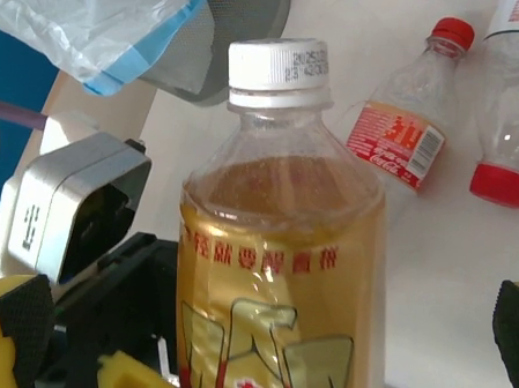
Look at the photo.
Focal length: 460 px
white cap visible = Yes
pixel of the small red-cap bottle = [408, 121]
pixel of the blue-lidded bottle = Not found
